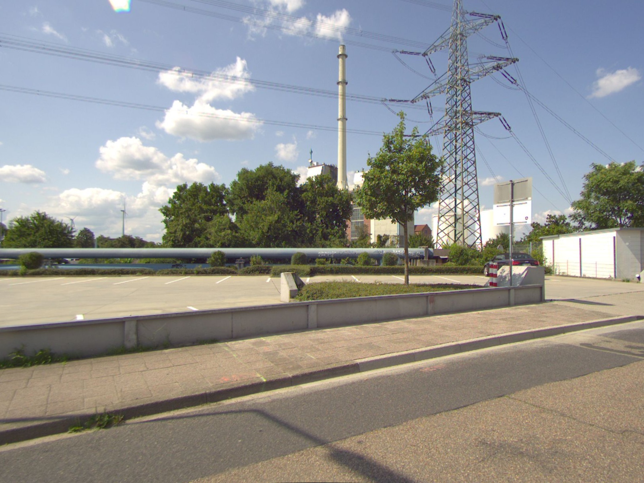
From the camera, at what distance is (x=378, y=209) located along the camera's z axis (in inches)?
414

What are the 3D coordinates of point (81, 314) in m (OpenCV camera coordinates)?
(-5.55, 1.63, 9.14)

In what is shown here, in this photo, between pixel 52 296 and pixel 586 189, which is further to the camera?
pixel 586 189

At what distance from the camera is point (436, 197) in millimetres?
10818

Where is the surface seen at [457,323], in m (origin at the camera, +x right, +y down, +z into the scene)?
(2.59, 1.49, 7.55)

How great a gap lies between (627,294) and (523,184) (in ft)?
18.5

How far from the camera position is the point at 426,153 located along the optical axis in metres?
10.3

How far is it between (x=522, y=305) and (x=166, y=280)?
15.8 metres

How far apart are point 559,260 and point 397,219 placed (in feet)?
66.8

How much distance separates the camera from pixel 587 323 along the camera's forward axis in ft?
27.3

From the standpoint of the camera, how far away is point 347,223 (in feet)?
234

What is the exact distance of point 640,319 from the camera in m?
8.64

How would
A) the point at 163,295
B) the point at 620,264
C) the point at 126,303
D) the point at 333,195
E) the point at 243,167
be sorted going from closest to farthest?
the point at 126,303, the point at 163,295, the point at 620,264, the point at 333,195, the point at 243,167

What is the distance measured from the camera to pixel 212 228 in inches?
1603

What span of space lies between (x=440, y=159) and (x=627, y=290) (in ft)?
29.5

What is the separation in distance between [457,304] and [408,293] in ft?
5.21

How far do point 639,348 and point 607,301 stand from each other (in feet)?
19.5

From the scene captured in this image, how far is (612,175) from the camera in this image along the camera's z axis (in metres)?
38.9

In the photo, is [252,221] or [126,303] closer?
[126,303]

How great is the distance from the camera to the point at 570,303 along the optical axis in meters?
10.3

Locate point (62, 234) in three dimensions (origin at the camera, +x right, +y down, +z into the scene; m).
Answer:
(-37.87, -1.05, 57.78)

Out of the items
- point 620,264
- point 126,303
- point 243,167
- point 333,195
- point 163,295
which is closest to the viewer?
point 126,303
